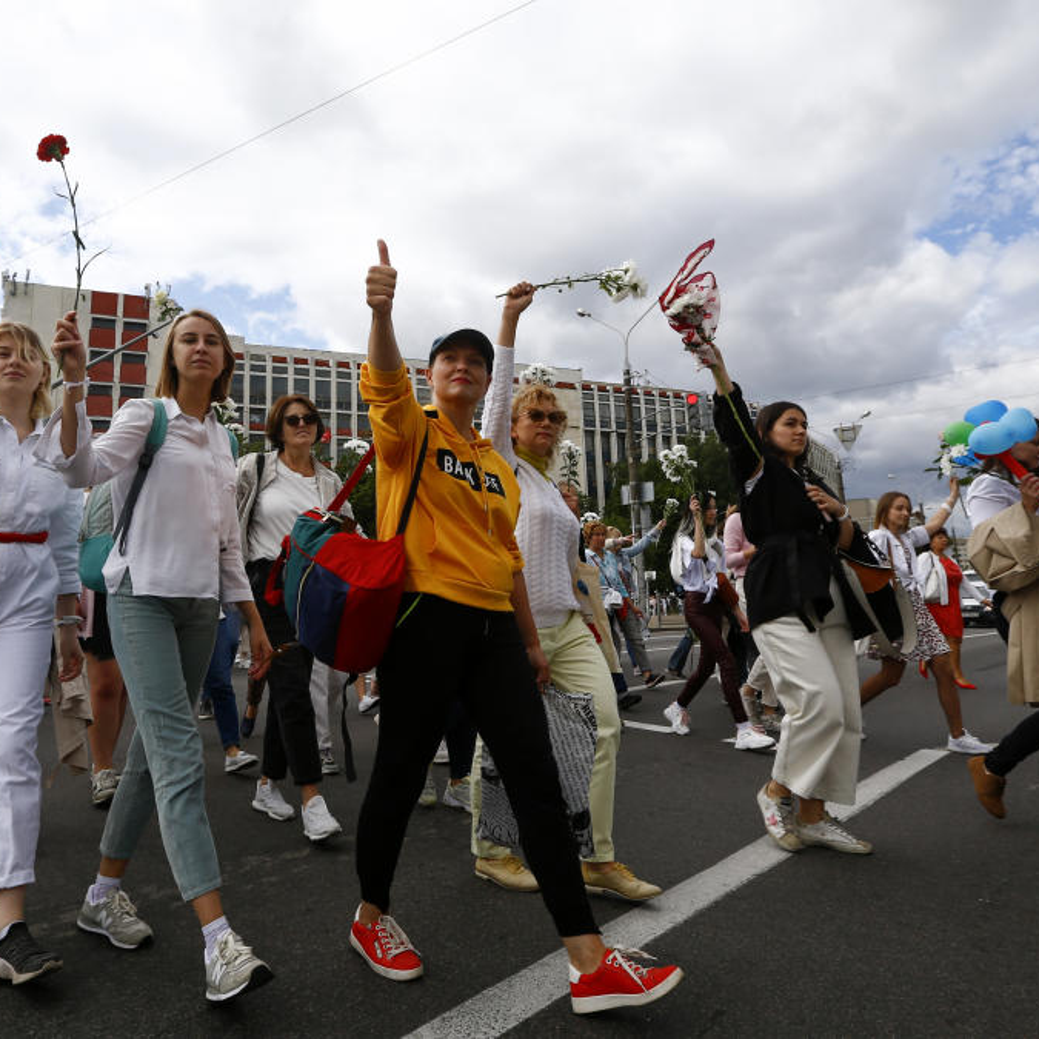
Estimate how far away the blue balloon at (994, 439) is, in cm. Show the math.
Edges: (968, 440), (1015, 440)
Actual span ≈ 22.0 cm
Span in the image = 1015 - 968 = 47 px
Focal length ≈ 810 px
Distance = focal length · actual span / span in the image = 810 · 22.0 / 47 = 379.1 cm
